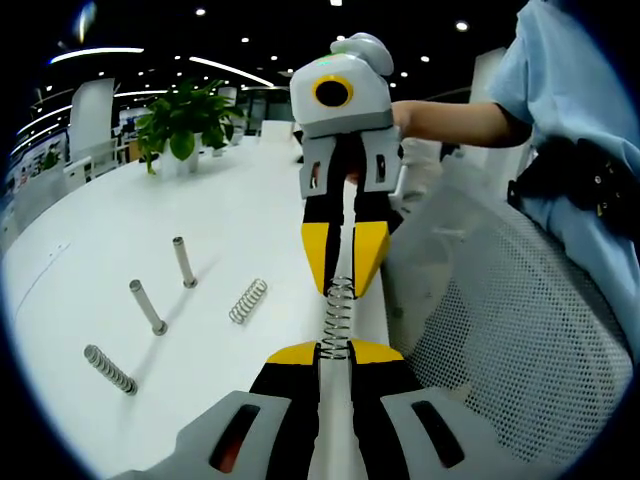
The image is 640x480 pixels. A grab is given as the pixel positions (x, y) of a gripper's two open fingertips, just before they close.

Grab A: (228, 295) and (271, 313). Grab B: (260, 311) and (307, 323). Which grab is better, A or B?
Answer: A

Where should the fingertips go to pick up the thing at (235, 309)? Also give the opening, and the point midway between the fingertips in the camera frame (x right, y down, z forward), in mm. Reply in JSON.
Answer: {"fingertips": [[235, 296], [265, 309]], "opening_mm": 36, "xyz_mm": [-80, 60, 197]}

